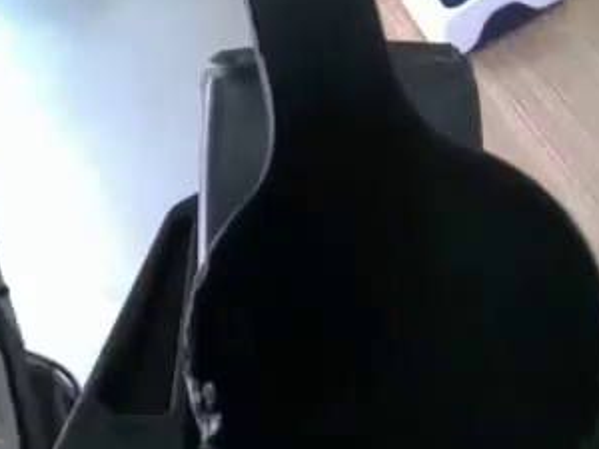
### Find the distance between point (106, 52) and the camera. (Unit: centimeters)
Looks like 217.5 cm.

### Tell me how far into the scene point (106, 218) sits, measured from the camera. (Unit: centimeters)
The camera is 183.8 cm from point (106, 218).

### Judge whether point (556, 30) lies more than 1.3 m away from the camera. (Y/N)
N

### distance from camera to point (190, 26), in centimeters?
205.5 cm or so.

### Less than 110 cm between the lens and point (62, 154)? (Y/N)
N

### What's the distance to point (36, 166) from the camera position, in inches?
Estimated at 80.8 in.

